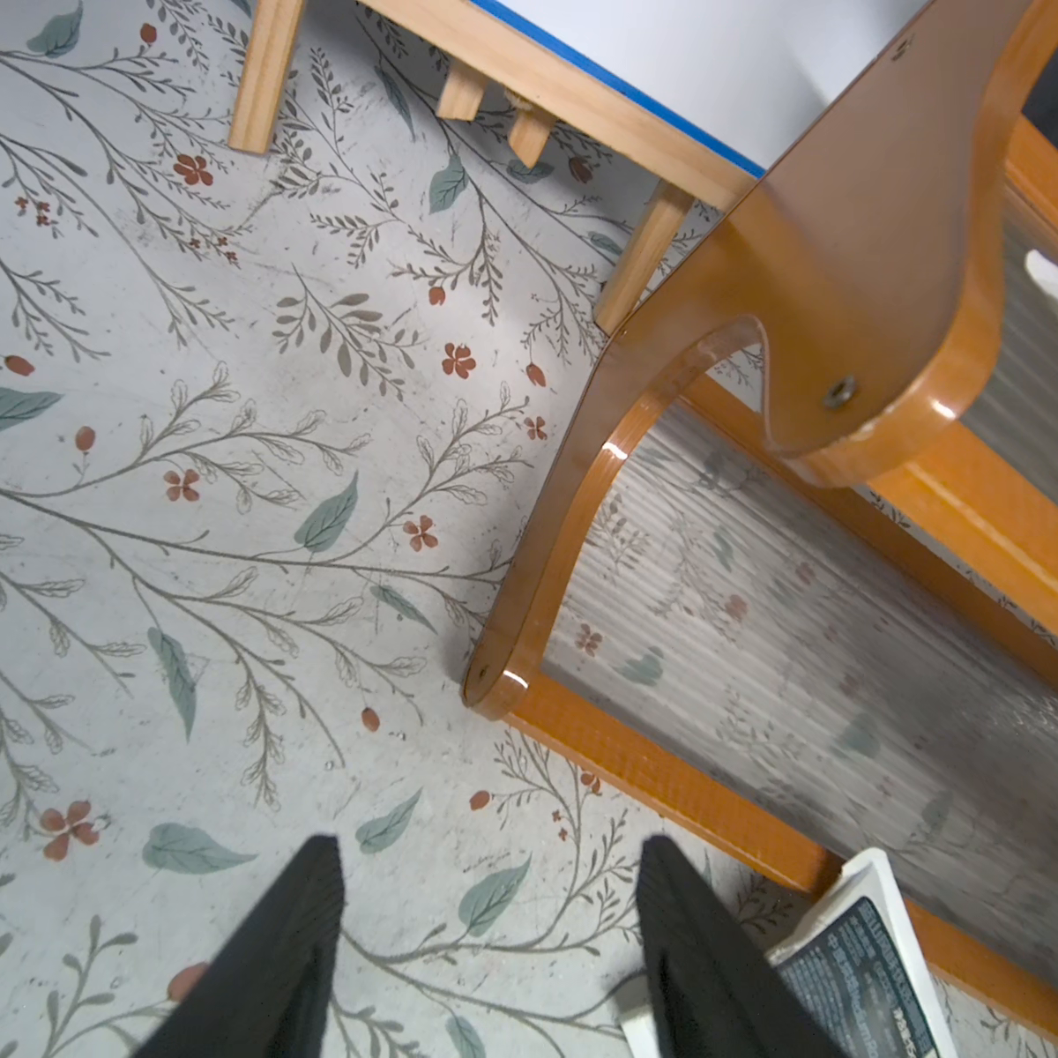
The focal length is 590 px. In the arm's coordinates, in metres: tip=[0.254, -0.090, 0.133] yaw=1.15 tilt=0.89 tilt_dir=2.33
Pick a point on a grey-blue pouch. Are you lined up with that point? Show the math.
Grey-blue pouch: at (848, 979)
Spot straight below the gripper: (333, 801)
Gap right in the picture ≈ 0.180 m
Gap up in the picture ≈ -0.060 m
Picture right, in the arm's axes = (cos(yaw), sin(yaw)) = (cos(1.15), sin(1.15)) = (0.408, 0.913)
Picture up, in the arm's axes = (-sin(yaw), cos(yaw)) = (-0.913, 0.408)
Move = gap right · picture right + gap up · picture up = 0.180 · (0.408, 0.913) + (-0.060) · (-0.913, 0.408) = (0.128, 0.140) m
Goal = tip + move = (0.254, -0.090) + (0.128, 0.140) = (0.382, 0.050) m
Distance to move = √(0.128² + 0.140²) = 0.190 m
Lined up (within 0.02 m)? 0.190 ≥ 0.02, so no
